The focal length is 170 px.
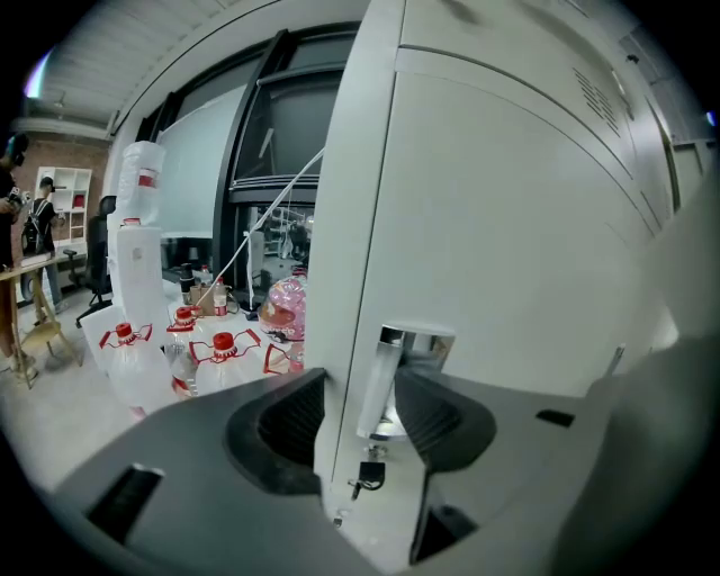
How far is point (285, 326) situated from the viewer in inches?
25.29

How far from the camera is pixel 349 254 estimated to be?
91 millimetres

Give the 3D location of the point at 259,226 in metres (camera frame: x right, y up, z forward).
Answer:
(-0.353, 0.208, 0.518)

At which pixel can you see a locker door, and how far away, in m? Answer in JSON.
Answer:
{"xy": [507, 260], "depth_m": 0.080}

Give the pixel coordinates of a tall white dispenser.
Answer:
(140, 248)

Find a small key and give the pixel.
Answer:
(368, 476)

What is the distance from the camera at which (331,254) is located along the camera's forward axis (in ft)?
0.304

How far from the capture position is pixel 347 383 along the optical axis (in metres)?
0.099

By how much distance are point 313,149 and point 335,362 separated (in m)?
1.171

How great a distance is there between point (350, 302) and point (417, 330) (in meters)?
0.042

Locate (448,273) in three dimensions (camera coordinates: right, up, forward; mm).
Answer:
(47, 7, 86)

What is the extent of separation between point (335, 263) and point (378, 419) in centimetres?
10.4

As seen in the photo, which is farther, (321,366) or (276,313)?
(276,313)

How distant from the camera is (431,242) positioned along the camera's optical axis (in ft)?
0.276

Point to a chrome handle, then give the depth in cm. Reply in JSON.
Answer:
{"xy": [387, 378], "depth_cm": 9.3}

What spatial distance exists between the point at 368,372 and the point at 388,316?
37 mm

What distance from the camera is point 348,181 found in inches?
3.27

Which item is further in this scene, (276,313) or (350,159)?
(276,313)

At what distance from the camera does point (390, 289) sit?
92mm

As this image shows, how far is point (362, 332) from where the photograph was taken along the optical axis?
96 mm
